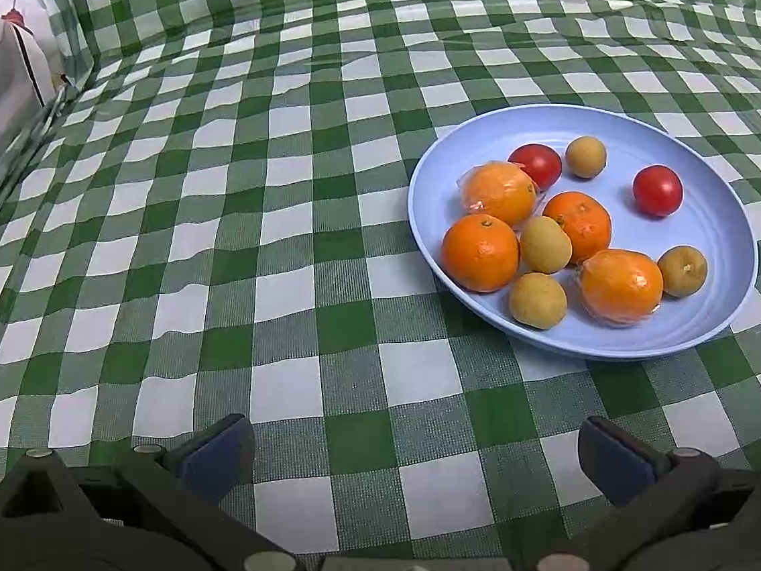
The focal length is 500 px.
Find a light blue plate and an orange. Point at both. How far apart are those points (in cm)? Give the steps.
Light blue plate: at (710, 221), depth ~ 27.3 cm
Orange: at (479, 249), depth ~ 23.5 cm
Gap across the image ~ 15.7 cm
Depth gap = 27.3 - 23.5 = 3.8 cm
Total distance = sqrt(gap across the image**2 + depth gap**2) = sqrt(15.7**2 + 3.8**2) = 16.2 cm
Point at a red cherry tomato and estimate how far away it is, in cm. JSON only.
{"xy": [658, 188], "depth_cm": 27.0}
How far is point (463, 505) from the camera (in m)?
0.187
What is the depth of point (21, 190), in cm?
33.6
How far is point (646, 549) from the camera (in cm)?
6.0
